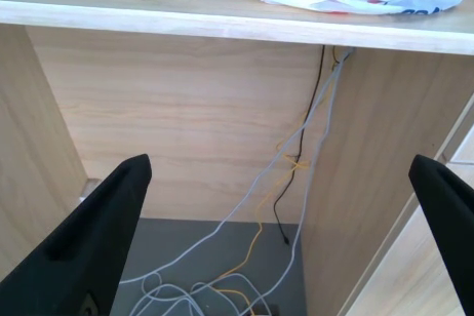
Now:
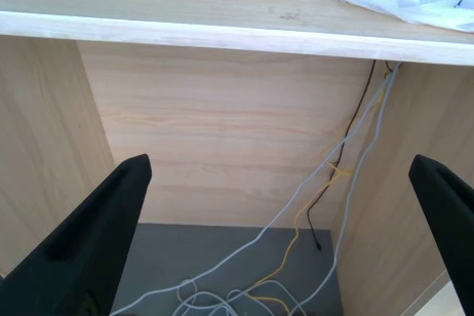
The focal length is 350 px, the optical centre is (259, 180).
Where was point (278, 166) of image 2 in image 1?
[240, 159]
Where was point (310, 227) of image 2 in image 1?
[276, 221]
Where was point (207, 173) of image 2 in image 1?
[171, 166]
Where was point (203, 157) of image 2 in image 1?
[165, 150]
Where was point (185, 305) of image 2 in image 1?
[148, 297]
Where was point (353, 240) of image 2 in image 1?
[314, 233]
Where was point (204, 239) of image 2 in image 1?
[173, 232]
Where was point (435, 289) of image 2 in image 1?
[367, 277]
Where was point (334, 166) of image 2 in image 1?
[294, 160]
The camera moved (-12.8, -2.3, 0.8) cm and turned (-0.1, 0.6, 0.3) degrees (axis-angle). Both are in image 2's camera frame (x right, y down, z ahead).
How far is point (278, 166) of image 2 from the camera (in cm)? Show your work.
Match in image 1: (240, 159)
Lens distortion: small
Corrected for the turn = (240, 159) rotated by (0.1, -0.6, -0.3) degrees = (236, 158)
Disparity in x = 236 - 278 = -42 px
Pixels from centre = 236 - 259 = -23 px
Depth = (focal length · move right - pixels from centre · move ahead) / disparity = (350 · (-12.8) - (-23) · 0.8) / (-42) = (-4480 - (-18.4)) / (-42) = -4461.6 / (-42) = 106.2 cm
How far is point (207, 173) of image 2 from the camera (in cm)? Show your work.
Match in image 1: (171, 166)
Lens distortion: small
Corrected for the turn = (171, 166) rotated by (0.1, -0.6, -0.3) degrees = (167, 166)
Disparity in x = 167 - 207 = -40 px
Pixels from centre = 167 - 259 = -92 px
Depth = (focal length · move right - pixels from centre · move ahead) / disparity = (350 · (-12.8) - (-92) · 0.8) / (-40) = (-4480 - (-73.6)) / (-40) = -4406.4 / (-40) = 110.2 cm
